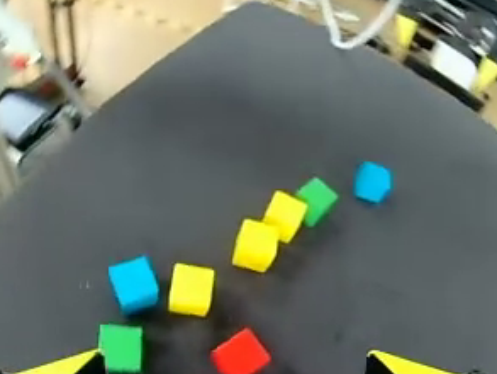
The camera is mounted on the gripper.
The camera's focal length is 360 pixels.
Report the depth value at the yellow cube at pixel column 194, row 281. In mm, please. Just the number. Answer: 264
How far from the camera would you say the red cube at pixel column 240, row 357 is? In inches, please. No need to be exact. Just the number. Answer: 10
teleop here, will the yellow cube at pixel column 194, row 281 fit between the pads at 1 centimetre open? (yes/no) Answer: No
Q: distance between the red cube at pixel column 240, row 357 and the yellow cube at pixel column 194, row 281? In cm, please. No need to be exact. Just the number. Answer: 7
